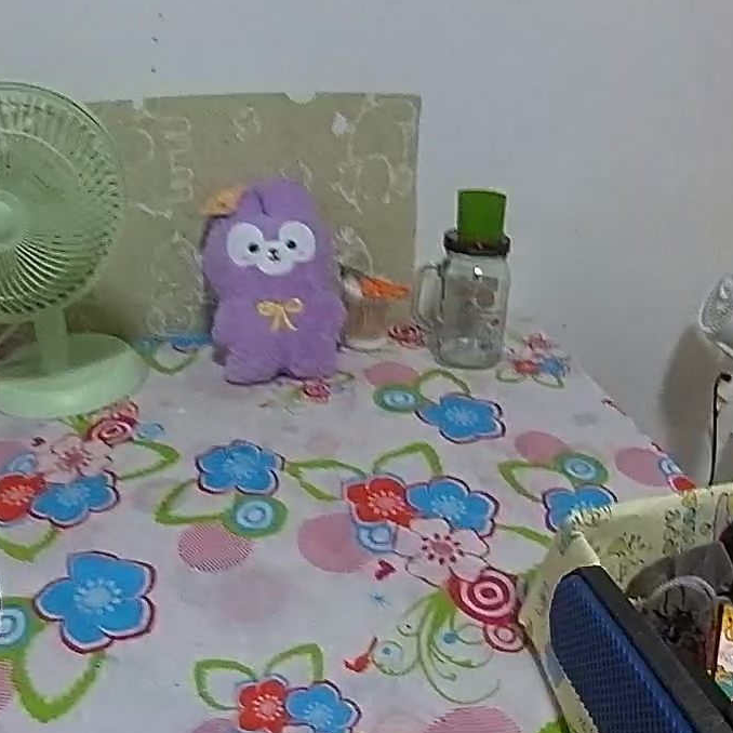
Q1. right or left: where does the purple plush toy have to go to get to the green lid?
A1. Right

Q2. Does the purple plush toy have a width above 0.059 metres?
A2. Yes

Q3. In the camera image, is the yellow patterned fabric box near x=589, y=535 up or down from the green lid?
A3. Down

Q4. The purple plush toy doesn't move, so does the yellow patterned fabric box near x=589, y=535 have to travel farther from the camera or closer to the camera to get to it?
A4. Farther

